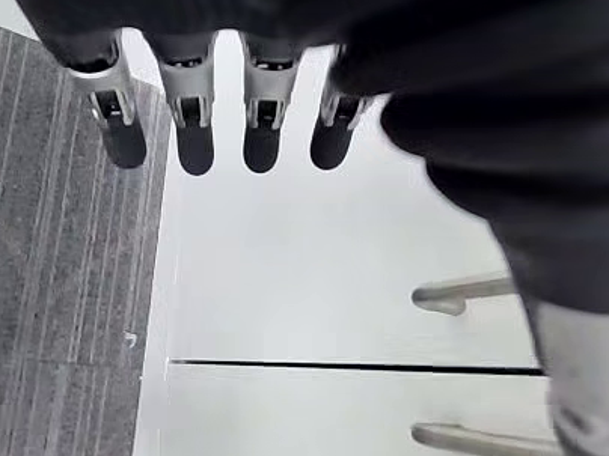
Question: I want to know how far the spot at pixel [523, 190] is from the camera. Measure in cm. Use a full sentence.
Answer: From the lens, the spot at pixel [523, 190] is about 6.9 cm away.

Question: Of the spot at pixel [597, 106] and the spot at pixel [588, 322], which lies nearer to the camera? Use a full sentence.
Answer: Checking the spot at pixel [597, 106] against the spot at pixel [588, 322], the one with less depth is the spot at pixel [597, 106].

Question: what is distance of the spot at pixel [156, 358] to the camera
Measure in cm. Use a full sentence.
Answer: From the viewpoint of this photo, the spot at pixel [156, 358] is 56.1 cm away.

Question: From where this photo was taken, how far away is the spot at pixel [174, 265] in cm? Use a full sentence.
Answer: From the lens, the spot at pixel [174, 265] is about 56.5 cm away.

Question: I'm trying to figure out if the spot at pixel [528, 292] or the spot at pixel [95, 72] is closer to the camera. Which? Use a full sentence.
Answer: Looking at the spot at pixel [528, 292] and the spot at pixel [95, 72], what sits nearer the lens is the spot at pixel [528, 292].

Question: Give the 3D distance separating the spot at pixel [588, 322] and the spot at pixel [528, 292]. Measure in cm. Use a full sentence.
Answer: In the real scene, the spot at pixel [588, 322] and the spot at pixel [528, 292] are separated by 0.9 cm, point to point.

